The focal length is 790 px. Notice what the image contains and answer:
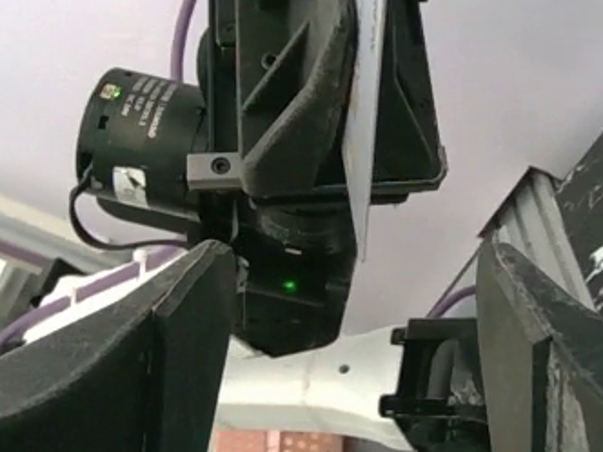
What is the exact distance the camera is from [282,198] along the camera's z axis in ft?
0.787

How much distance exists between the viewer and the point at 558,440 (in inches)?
2.96

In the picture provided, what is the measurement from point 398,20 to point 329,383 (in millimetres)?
277

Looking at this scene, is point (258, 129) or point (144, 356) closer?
point (144, 356)

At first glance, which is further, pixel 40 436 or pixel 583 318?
pixel 583 318

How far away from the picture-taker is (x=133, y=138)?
0.320 m

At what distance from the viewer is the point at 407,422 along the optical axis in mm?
448

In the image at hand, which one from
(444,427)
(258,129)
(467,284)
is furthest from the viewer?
(467,284)

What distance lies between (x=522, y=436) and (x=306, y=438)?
0.824 meters

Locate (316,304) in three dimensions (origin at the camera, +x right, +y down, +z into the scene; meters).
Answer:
(0.008, 0.034, 0.359)

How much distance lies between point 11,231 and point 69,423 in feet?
2.463

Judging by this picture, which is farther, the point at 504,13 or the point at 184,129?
the point at 504,13

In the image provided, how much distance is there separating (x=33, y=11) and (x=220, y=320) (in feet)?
2.050

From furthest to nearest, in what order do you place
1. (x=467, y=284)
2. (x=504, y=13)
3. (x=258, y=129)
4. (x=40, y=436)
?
(x=467, y=284)
(x=504, y=13)
(x=258, y=129)
(x=40, y=436)

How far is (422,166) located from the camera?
22.9 centimetres

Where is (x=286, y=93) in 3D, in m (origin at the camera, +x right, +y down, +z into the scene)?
(-0.004, -0.038, 0.223)

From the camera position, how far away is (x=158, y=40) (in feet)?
2.278

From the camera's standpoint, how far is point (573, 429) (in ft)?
0.229

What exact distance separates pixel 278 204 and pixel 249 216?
0.353 ft

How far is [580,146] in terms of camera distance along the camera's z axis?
2.365ft

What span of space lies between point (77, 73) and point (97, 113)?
42.3 cm

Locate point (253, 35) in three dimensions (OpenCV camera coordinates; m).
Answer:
(-0.014, -0.059, 0.242)

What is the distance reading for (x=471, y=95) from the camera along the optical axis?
0.707 meters
